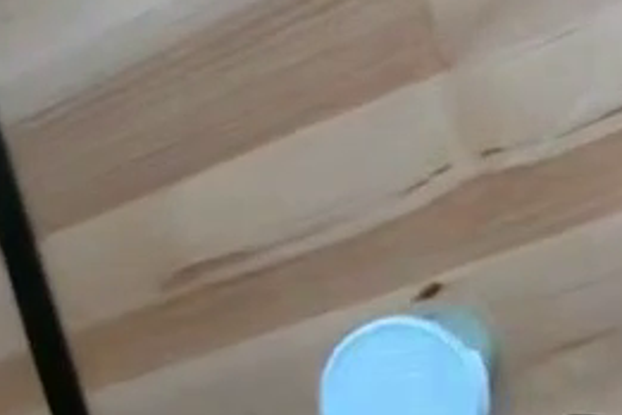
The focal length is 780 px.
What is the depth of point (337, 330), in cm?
19.7
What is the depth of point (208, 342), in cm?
20.7
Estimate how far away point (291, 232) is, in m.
0.20
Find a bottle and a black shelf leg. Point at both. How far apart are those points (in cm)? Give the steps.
Bottle: pixel (403, 394), depth ≈ 13.1 cm
Black shelf leg: pixel (13, 246), depth ≈ 22.1 cm
Gap across the image ≈ 11.1 cm
Depth gap = 22.1 - 13.1 = 9.0 cm
Total distance = √(gap across the image² + depth gap²) = √(11.1² + 9.0²) = 14.3 cm
